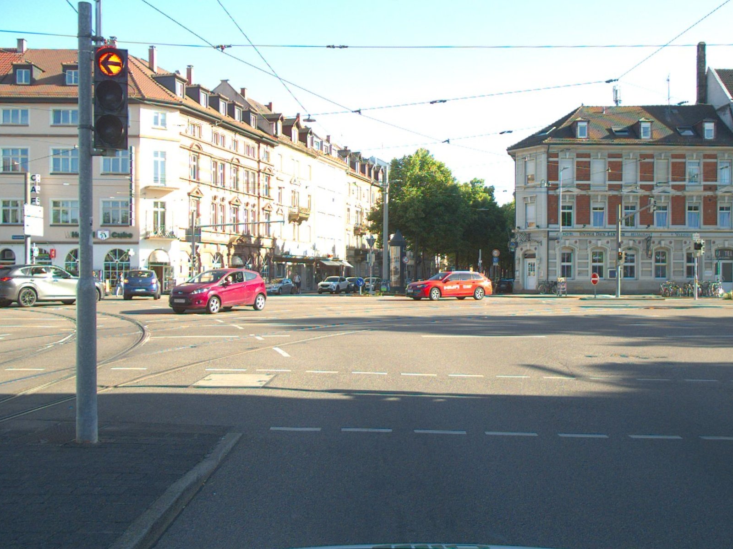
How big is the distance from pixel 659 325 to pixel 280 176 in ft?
202

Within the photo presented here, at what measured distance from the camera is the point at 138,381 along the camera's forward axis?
969 cm

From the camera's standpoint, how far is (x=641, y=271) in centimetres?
5731

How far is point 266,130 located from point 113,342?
2525 inches

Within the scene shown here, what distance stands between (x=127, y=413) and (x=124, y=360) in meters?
4.66

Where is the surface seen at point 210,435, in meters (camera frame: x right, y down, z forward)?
(-1.38, 1.36, 6.59)

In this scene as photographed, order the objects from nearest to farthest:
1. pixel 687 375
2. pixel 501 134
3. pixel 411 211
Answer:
1. pixel 687 375
2. pixel 501 134
3. pixel 411 211

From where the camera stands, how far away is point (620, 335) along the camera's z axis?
17.3 m

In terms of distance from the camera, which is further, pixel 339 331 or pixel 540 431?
pixel 339 331

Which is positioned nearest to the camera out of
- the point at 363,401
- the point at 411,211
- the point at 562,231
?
the point at 363,401

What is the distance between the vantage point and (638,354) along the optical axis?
13.8 meters

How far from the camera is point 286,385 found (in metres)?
9.34

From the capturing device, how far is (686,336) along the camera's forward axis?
56.2 feet

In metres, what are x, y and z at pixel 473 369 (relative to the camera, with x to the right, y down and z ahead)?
(1.64, 1.40, 11.32)

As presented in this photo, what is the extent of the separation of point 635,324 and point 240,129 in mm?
53352

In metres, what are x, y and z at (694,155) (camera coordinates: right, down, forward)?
(25.74, -8.89, 57.22)

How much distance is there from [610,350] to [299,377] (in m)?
6.94

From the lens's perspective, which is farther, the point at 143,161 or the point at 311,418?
the point at 143,161

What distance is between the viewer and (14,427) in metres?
6.87

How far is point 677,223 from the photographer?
5726 cm

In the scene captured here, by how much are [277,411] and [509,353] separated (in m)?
6.60

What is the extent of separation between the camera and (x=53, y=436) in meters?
6.49

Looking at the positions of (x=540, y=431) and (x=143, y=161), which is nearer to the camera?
(x=540, y=431)
